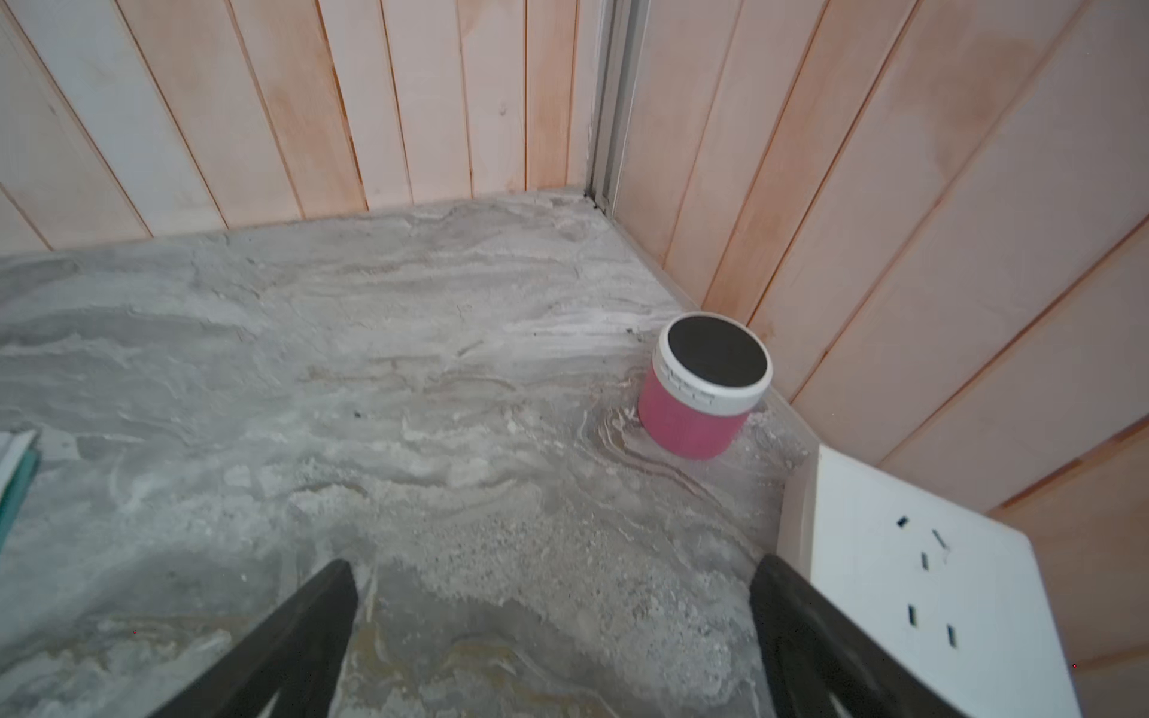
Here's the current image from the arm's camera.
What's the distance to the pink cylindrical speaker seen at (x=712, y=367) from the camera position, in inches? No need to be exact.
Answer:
8
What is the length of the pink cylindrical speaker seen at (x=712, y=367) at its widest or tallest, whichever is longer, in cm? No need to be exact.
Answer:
8
